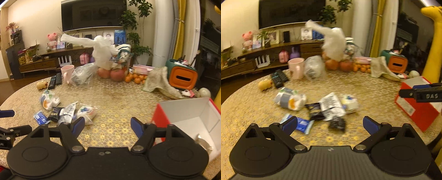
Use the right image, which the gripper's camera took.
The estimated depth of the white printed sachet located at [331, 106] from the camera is 323 millimeters.
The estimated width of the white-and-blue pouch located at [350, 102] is 53 millimeters.
